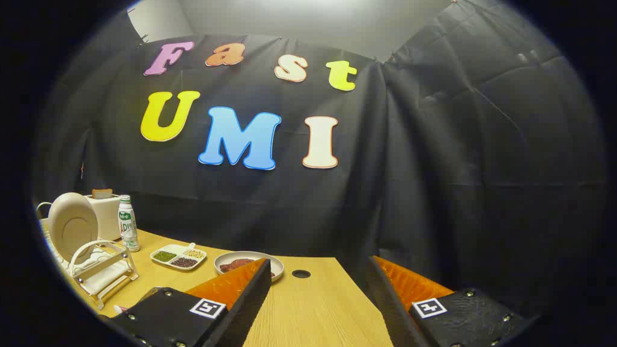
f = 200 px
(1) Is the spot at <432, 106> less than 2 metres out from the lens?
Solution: Yes.
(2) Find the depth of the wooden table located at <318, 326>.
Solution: 0.252 metres.
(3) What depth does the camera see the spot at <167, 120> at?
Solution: 0.766 metres.
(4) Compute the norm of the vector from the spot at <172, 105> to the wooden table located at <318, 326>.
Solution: 1.150 metres.
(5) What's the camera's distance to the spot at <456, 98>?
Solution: 0.579 metres.
